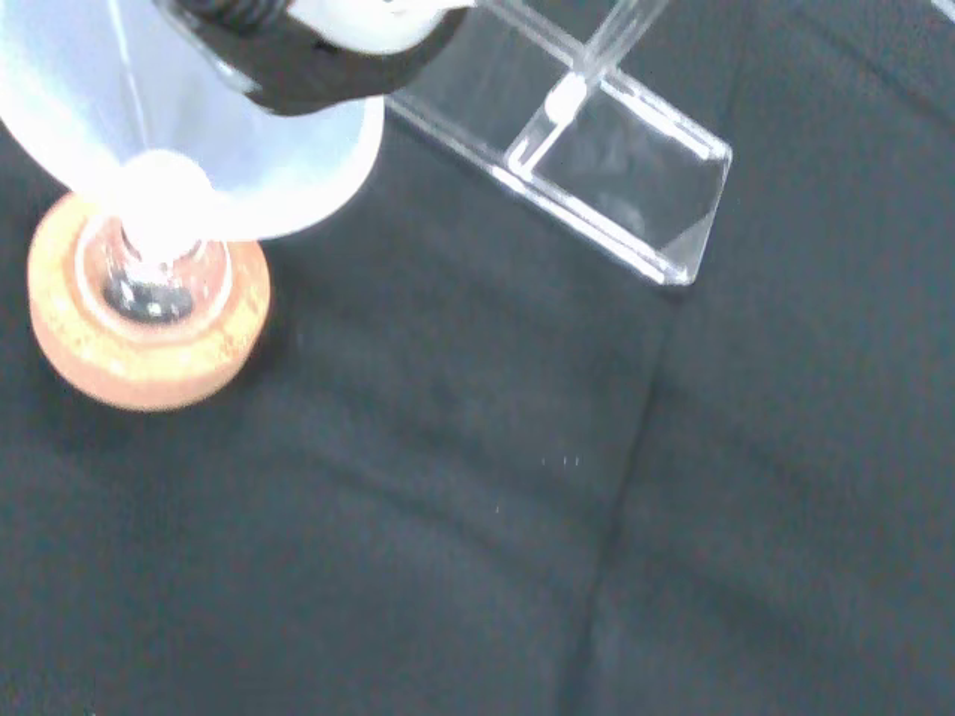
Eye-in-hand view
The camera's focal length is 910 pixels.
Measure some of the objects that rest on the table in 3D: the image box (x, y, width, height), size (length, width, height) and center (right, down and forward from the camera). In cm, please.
round cork ring: [27, 194, 243, 218]; [7.7, 6.2, 3.1]; [-11.8, -1.5, 32.7] cm

